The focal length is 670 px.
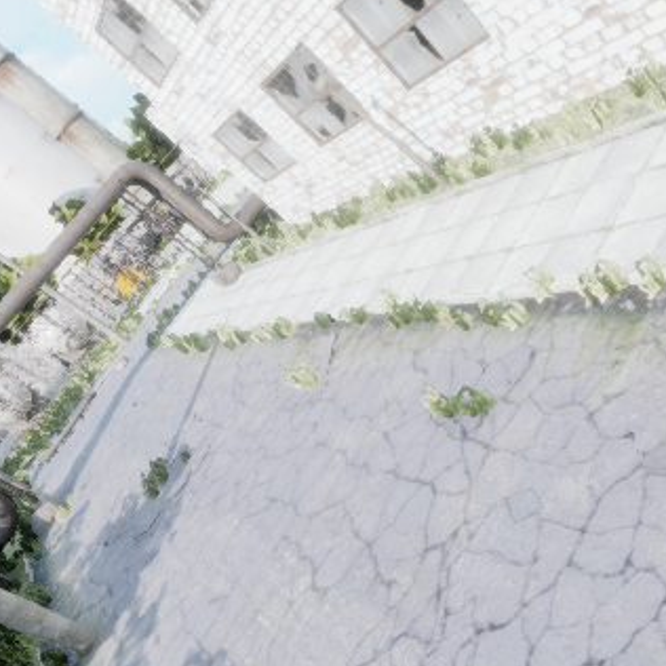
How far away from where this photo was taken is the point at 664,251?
23.8 feet

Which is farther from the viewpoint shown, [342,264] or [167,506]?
[342,264]

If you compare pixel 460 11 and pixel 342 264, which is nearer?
pixel 342 264

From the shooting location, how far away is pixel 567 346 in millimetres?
7555

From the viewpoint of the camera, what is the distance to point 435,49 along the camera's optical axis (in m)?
23.4

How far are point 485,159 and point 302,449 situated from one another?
6486mm

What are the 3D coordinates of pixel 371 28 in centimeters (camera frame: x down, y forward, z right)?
(-1107, 2567, 162)

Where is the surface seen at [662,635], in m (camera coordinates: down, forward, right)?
(2.19, 4.45, 2.39)

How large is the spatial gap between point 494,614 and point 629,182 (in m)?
5.99

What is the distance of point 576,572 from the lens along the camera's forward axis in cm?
541

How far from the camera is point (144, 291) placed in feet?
154

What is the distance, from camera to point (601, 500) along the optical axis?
224 inches

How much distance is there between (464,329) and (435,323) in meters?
1.12

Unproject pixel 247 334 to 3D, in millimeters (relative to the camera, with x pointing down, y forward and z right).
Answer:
(102, 19741, -2284)

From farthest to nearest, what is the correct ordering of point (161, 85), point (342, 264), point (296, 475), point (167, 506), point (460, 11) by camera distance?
point (161, 85), point (460, 11), point (342, 264), point (167, 506), point (296, 475)

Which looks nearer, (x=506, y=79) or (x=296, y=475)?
(x=296, y=475)

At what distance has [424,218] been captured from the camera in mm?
14389

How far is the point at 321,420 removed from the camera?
1175 centimetres

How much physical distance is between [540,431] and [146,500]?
40.2 feet

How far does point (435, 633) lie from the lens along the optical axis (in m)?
6.29

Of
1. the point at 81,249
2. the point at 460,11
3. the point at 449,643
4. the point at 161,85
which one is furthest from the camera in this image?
the point at 81,249

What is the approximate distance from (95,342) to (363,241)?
3909 centimetres

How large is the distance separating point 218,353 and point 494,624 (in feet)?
52.9
